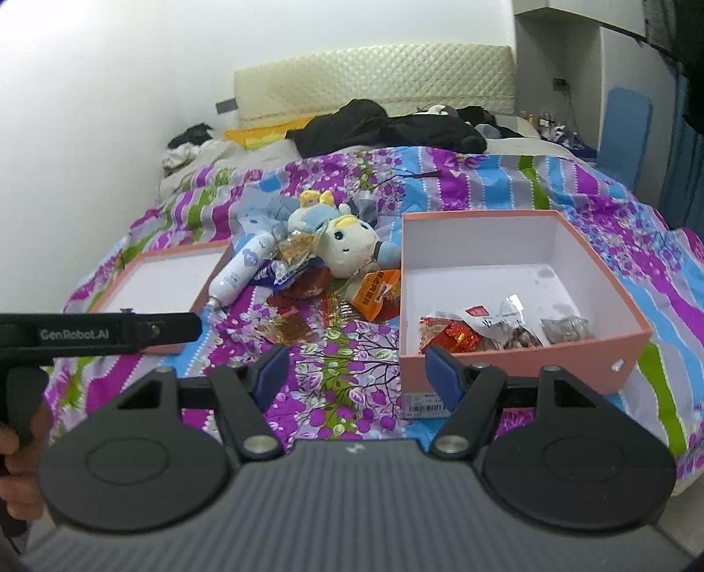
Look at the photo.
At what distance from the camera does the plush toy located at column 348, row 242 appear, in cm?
approx. 57.9 cm
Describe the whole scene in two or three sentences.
A bed with a purple, blue, green and white patterned cover fills most of the view, with a cream padded headboard against a white wall and dark fabric piled near it. On the bed are plush toys, a white and blue bottle, loose snack packets and an open pink box with more packets inside, next to another pink and white piece that looks like a lid. A black gripper is in the foreground, and part of a hand shows at the left edge.
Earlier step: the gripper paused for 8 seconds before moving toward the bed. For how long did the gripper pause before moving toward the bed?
It paused for 8 seconds.
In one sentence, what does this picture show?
A black gripper is in front of a bed with a colourful patterned cover, on which lie an open pink and white box holding some packets, plush toys, a bottle and scattered snack packets.
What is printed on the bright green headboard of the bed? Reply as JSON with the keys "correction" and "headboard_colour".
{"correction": "The headboard is not bright green; it is cream with a quilted pattern, and no print is visible on it.", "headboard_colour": "cream"}
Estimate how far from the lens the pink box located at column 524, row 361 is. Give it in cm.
approx. 29.0 cm
